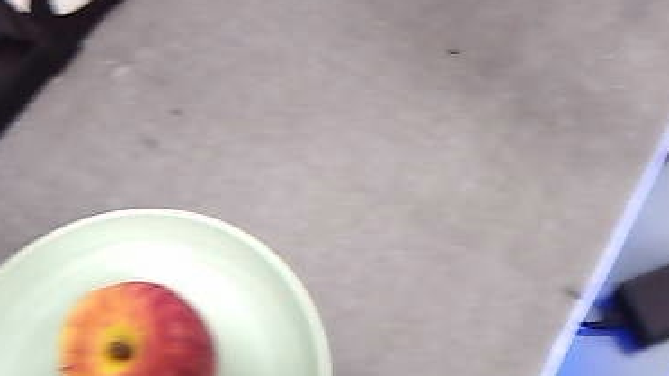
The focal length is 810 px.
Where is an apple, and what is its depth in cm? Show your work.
Pixel: (137, 349)
Edge pixels: (60, 370), (212, 344)
Size in pixels = √((212 - 60)² + (370 - 344)²) = 154 px
Real size ≈ 6.2 cm
Depth = focal length · real size / size in pixels = 810 · 6.2 / 154 = 32.6 cm
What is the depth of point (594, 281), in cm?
42.1
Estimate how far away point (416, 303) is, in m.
0.427
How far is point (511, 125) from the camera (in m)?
0.461
